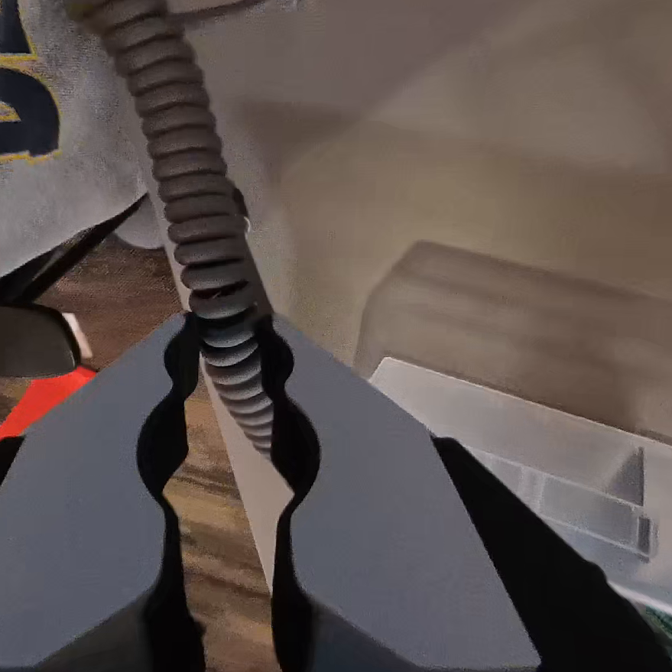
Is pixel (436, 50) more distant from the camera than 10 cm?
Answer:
Yes
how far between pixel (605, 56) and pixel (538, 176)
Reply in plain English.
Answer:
Approximately 4.7 cm.
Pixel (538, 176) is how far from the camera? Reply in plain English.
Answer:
Roughly 27.4 cm.
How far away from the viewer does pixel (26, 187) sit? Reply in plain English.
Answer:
I'd estimate 28.4 cm.
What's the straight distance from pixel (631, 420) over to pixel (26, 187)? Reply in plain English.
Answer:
Somewhere around 32.0 cm.
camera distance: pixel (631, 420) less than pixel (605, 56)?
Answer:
No
